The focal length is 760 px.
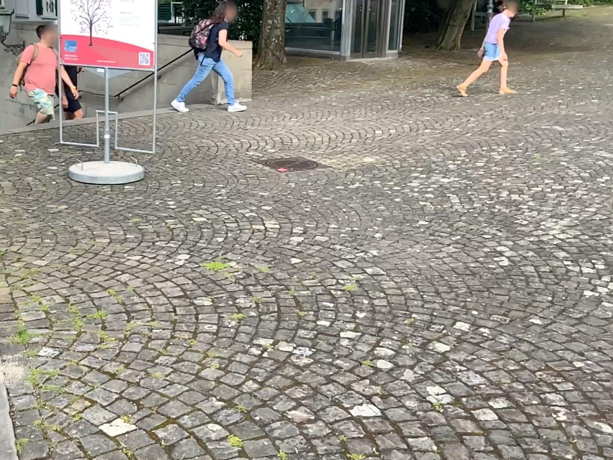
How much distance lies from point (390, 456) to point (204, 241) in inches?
99.1

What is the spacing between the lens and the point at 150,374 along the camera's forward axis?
310 centimetres

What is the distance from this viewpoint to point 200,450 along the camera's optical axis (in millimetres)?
2611

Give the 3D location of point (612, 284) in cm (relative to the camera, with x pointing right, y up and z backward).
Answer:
(169, -30, -440)

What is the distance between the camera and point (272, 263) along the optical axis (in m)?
4.56

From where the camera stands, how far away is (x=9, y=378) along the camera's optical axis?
2.96 meters

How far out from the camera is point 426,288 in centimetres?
430

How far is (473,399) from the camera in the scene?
308 centimetres

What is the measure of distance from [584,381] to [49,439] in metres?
2.13

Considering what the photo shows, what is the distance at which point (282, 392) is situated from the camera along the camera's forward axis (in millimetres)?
3034

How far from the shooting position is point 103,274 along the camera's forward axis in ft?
13.8

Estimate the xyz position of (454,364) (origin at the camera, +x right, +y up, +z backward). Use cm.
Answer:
(64, -57, -339)

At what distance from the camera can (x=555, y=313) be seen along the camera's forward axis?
4.00 meters

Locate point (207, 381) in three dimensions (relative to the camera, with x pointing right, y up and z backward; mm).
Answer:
(-398, -607, -3079)
